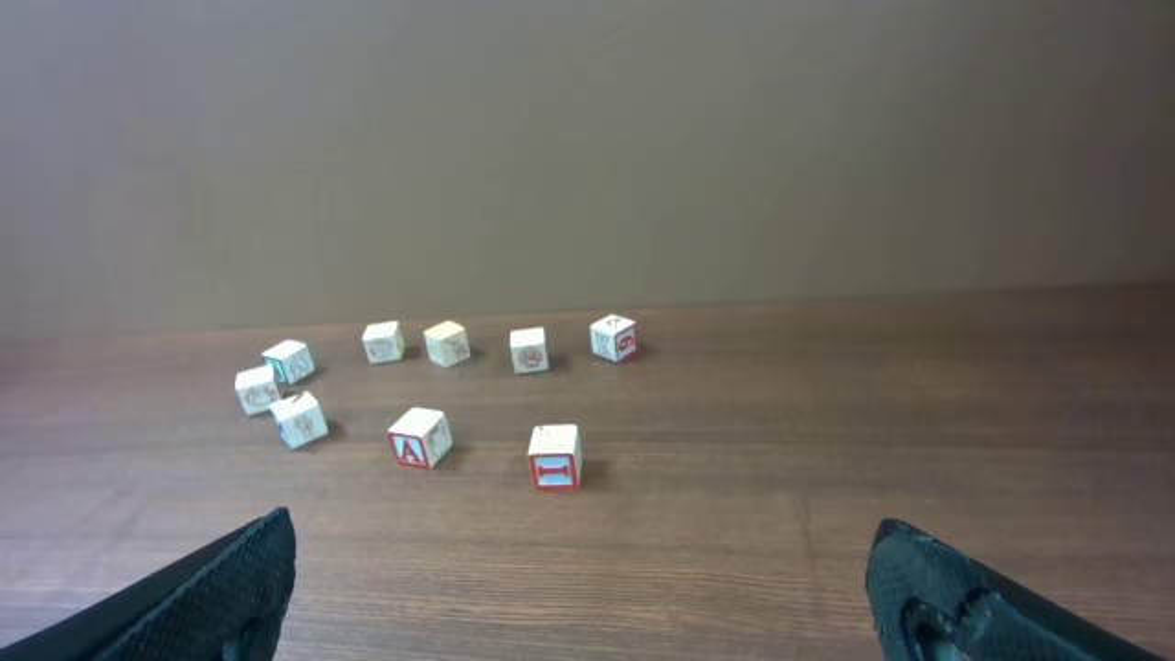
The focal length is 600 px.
Prompt: Not the length, the width: how wide is the animal-marked cube seen at 417,432? A rough figure will do. Tell me briefly.
Response: Looks like 41 mm.

Prompt: Find the depth of the animal-marked cube seen at 417,432. A rough figure will do. Tell me briefly.
Response: 408 mm or so.

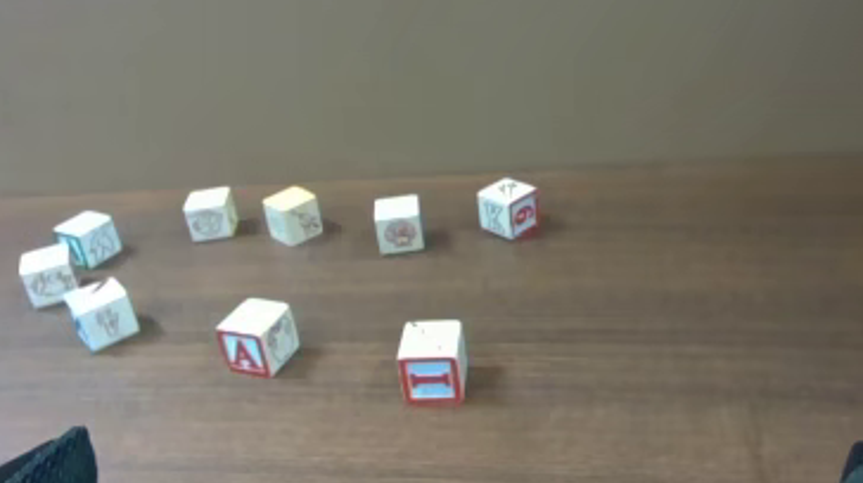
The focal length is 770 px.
Prompt: Find the depth of the animal-marked cube seen at 254,332. A rough figure will do. Tell me briefly.
Response: 407 mm or so.

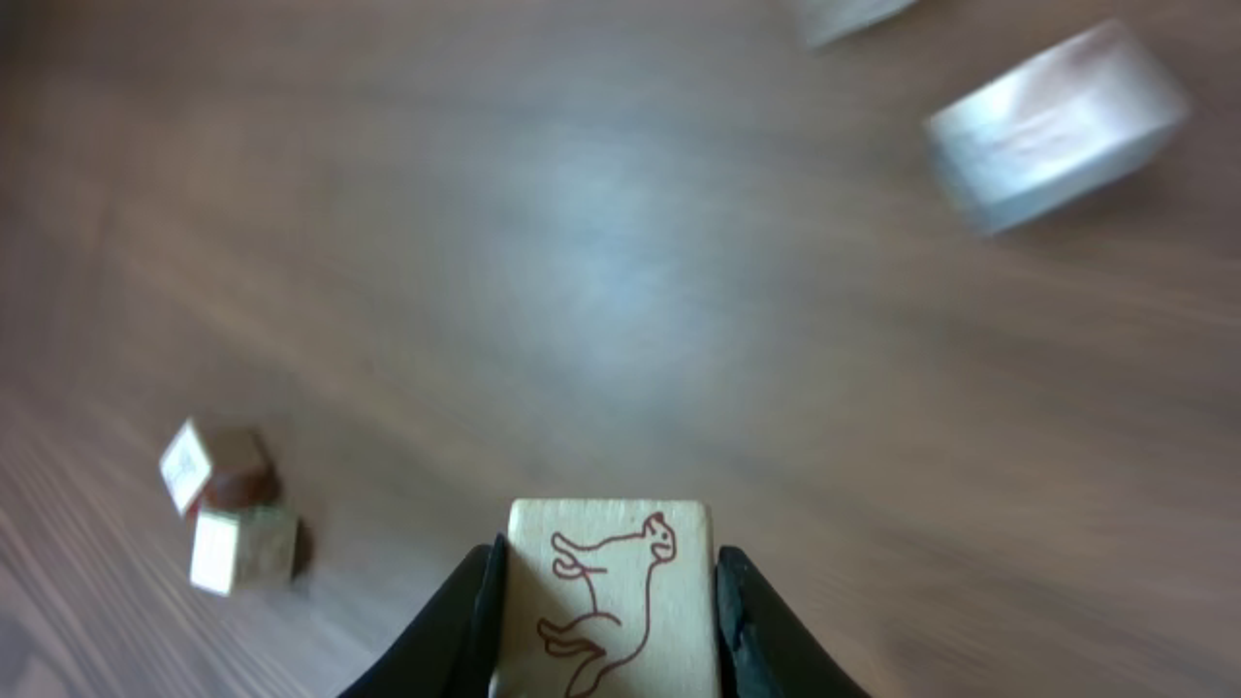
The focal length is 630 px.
Prompt: Find the depth of the animal-marked cube seen at 1067,125. A rough figure will do. Tell me briefly.
Response: 147 mm or so.

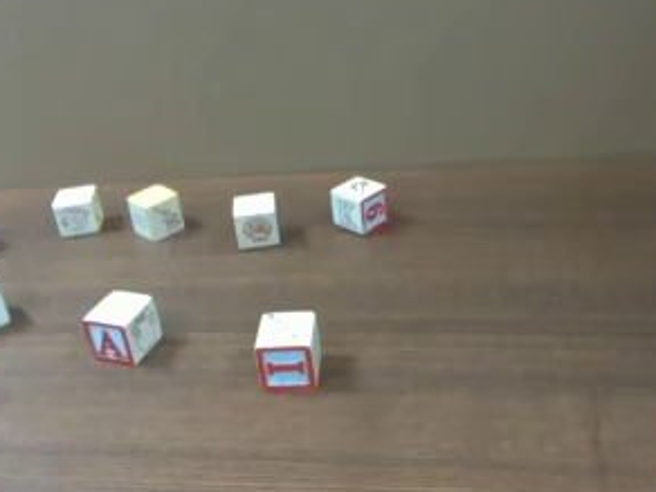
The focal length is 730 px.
Prompt: Find the depth of the animal-marked cube seen at 120,322. A rough figure will do. Tell me briefly.
Response: 407 mm or so.

